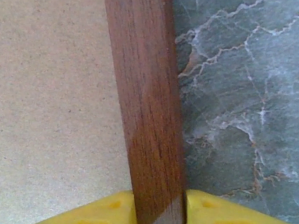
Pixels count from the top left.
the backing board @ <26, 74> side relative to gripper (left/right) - Left
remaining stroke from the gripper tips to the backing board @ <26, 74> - 0.02 m
